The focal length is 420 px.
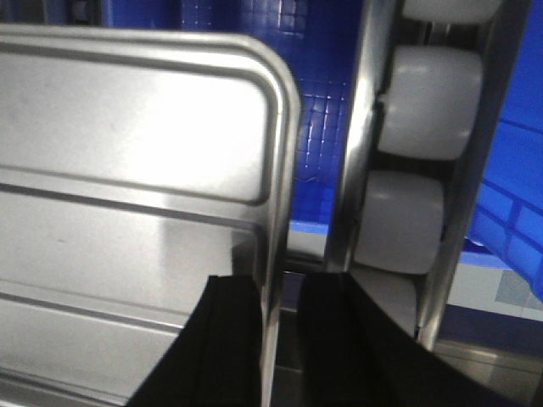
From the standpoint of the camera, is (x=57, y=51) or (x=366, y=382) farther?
(x=57, y=51)

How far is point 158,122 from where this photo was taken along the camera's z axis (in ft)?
0.38

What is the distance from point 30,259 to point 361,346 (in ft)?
0.38

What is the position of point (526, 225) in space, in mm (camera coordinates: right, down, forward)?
(223, 30, 364)

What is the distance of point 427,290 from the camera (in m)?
0.13

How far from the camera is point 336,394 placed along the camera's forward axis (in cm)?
7.0

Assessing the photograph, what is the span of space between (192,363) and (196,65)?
7.0 centimetres

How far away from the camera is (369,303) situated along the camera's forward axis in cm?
9.2

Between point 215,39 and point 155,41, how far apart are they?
0.051ft

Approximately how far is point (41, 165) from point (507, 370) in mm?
189

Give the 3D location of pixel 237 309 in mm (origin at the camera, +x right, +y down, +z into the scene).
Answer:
(-7, 26, 92)

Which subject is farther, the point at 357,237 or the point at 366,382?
the point at 357,237

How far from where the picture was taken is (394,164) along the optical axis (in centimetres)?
12.6

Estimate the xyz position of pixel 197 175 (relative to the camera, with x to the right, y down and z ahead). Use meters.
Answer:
(-0.021, -0.004, 0.120)

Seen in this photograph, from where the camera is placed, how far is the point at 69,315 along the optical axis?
0.15 meters

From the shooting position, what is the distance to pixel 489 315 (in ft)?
0.63

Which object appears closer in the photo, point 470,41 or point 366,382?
point 366,382

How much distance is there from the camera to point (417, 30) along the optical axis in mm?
115

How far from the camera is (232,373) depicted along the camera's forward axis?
0.07m

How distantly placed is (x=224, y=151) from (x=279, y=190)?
0.061ft

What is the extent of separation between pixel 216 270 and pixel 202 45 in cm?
6.7
